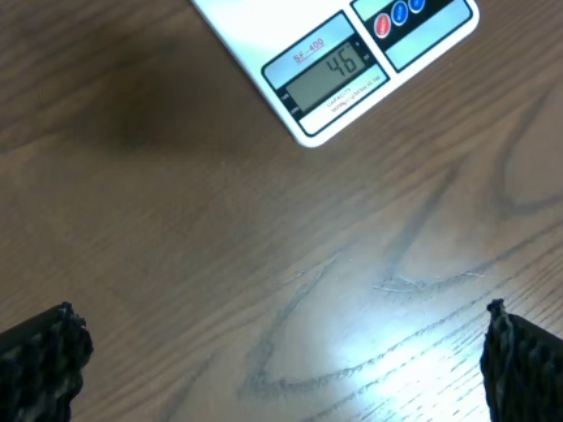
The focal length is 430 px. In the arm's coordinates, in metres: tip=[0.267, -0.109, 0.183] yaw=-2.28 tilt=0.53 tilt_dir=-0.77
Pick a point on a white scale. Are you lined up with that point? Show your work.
White scale: pixel (334, 22)
Where the gripper would land: (277, 260)
Offset right in the picture ≈ 0.034 m
Offset up in the picture ≈ 0.153 m
Picture right, in the arm's axes = (cos(yaw), sin(yaw)) = (cos(-2.28), sin(-2.28)) = (-0.651, -0.759)
Picture up, in the arm's axes = (-sin(yaw), cos(yaw)) = (0.759, -0.651)
Move = offset right * picture right + offset up * picture up = 0.034 * (-0.651, -0.759) + 0.153 * (0.759, -0.651) = (0.094, -0.125) m
Goal = tip + move = (0.267, -0.109) + (0.094, -0.125) = (0.361, -0.234) m
Length of the move = sqrt(0.094^2 + (-0.125)^2) = 0.156 m
Lined up (within 0.02 m)? 0.156 >= 0.02, so no
